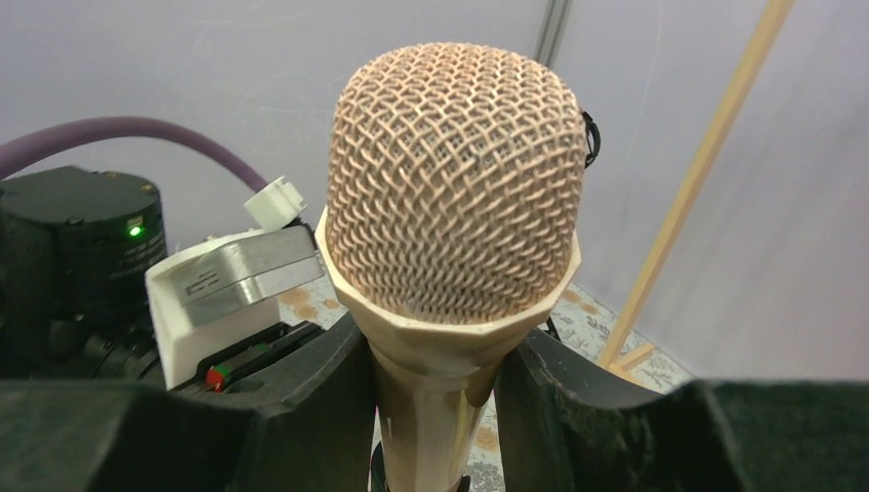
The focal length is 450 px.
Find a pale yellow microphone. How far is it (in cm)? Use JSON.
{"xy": [448, 241], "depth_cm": 6.4}
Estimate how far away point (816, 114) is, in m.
0.500
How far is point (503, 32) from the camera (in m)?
0.751
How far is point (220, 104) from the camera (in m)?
0.588
